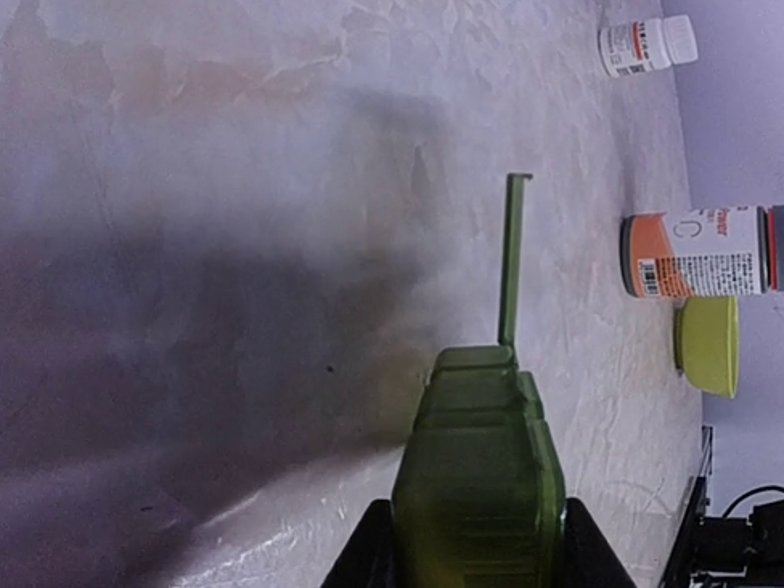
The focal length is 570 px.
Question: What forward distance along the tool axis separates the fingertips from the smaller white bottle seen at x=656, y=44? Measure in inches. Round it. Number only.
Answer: 11

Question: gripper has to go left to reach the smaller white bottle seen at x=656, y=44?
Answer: No

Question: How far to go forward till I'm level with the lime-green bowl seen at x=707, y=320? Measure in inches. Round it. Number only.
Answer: 12

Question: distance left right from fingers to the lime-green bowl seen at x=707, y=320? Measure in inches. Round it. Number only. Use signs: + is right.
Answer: 8

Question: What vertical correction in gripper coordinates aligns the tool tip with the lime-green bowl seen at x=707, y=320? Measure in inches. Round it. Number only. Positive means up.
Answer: -7

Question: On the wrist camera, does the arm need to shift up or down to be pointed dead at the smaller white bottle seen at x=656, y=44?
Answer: up

